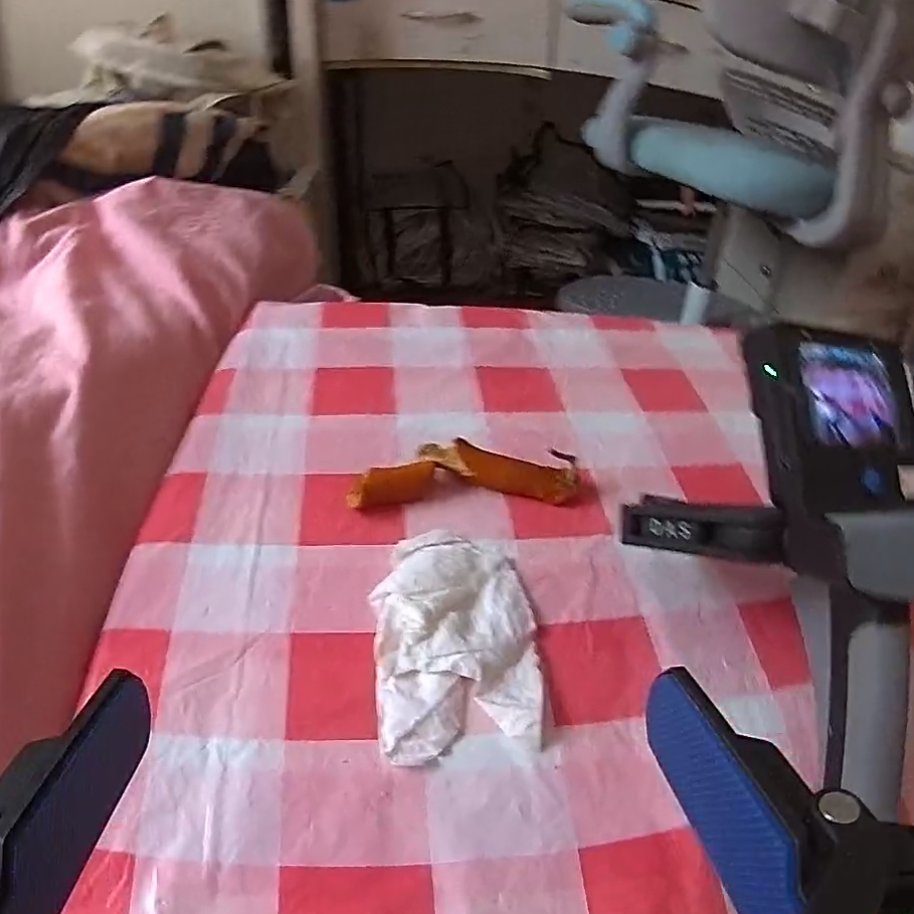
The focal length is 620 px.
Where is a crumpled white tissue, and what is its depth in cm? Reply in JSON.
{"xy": [460, 644], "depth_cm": 26.0}
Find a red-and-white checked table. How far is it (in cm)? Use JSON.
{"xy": [299, 875], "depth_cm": 19.5}
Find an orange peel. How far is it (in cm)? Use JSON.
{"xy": [471, 470], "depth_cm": 33.7}
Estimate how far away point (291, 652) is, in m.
0.267
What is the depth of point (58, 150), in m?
0.529
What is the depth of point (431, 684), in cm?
25.2
